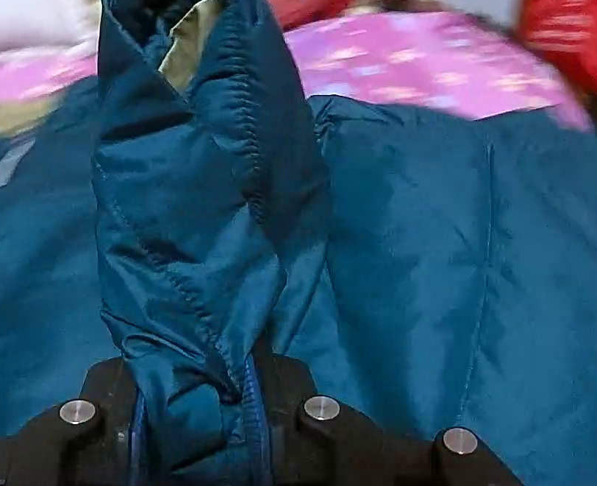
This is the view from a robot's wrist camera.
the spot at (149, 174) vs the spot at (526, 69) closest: spot at (149, 174)
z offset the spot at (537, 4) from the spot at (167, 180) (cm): 90.6
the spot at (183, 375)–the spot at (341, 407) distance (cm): 3.6
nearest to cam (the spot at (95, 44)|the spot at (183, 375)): spot at (183, 375)
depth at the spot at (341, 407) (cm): 8.0
